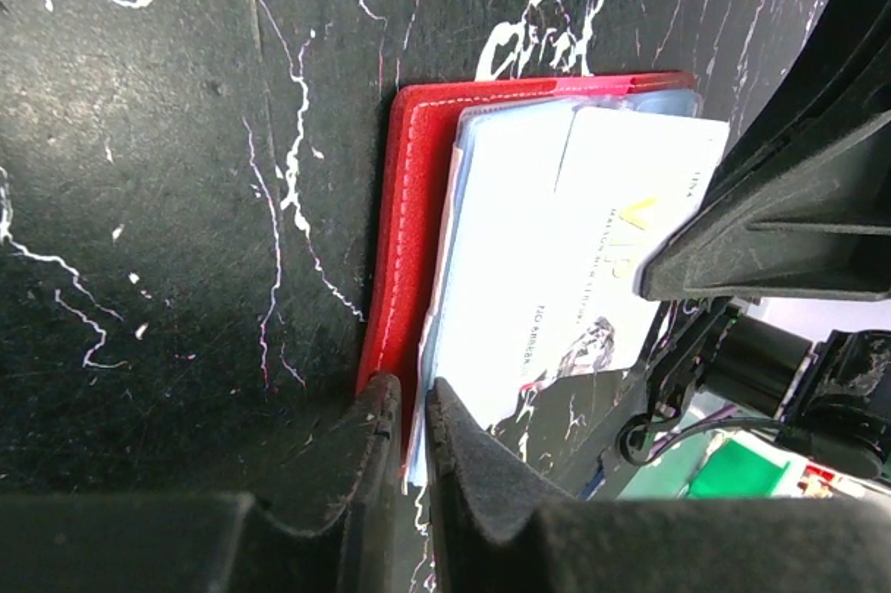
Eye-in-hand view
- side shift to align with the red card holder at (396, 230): 0.002 m left.
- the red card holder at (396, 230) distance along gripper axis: 0.012 m.
